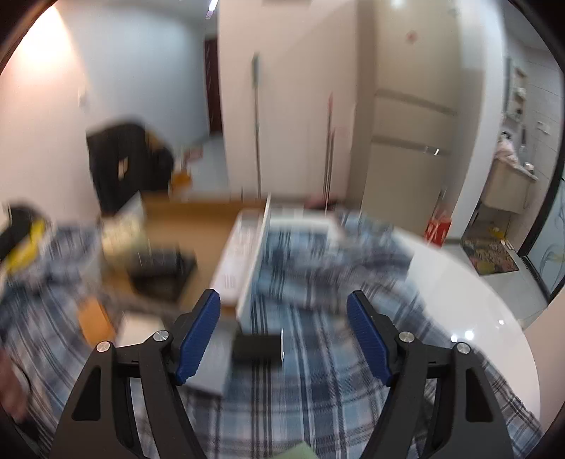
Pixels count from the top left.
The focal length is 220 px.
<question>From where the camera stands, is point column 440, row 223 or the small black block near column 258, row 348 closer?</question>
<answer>small black block near column 258, row 348</answer>
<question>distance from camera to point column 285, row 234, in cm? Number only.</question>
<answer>31</answer>
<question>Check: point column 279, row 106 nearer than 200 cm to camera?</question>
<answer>Yes</answer>
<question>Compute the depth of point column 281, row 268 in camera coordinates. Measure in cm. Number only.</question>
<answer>25</answer>
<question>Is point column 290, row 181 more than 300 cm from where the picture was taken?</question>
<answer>No</answer>
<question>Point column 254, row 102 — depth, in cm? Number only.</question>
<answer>129</answer>
